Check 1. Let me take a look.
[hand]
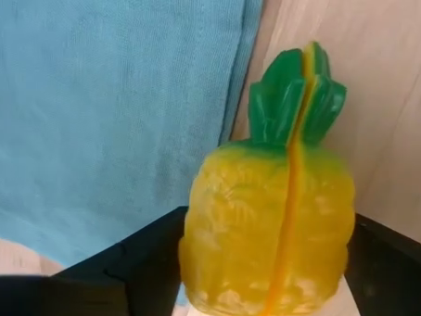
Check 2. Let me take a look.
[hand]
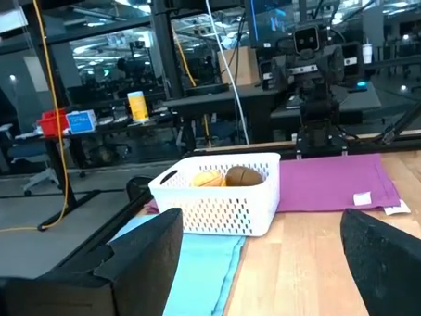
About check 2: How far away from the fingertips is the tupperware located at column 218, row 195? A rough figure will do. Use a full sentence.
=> The Euclidean distance from the gripper fingertips to the tupperware located at column 218, row 195 is 32cm.
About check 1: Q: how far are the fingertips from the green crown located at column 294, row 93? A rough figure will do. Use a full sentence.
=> The distance separating the green crown located at column 294, row 93 from the fingertips is 5cm.
